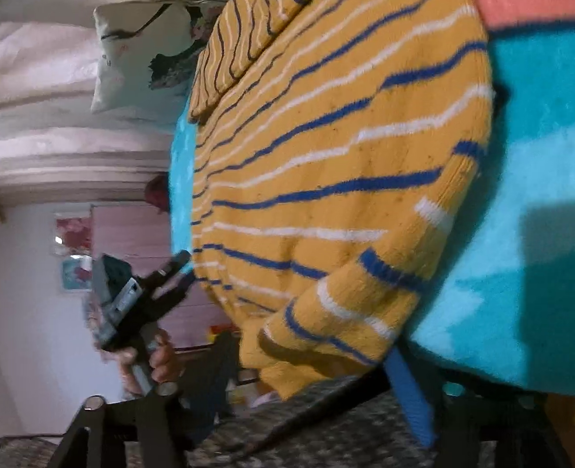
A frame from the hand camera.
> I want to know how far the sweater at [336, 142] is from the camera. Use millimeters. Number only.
117
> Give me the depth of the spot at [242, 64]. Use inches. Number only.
9.4
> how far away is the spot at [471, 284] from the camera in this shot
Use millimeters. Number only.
70
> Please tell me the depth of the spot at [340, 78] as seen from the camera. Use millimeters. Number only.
120
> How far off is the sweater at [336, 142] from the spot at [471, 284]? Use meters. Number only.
0.081
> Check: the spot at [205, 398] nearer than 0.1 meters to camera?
Yes
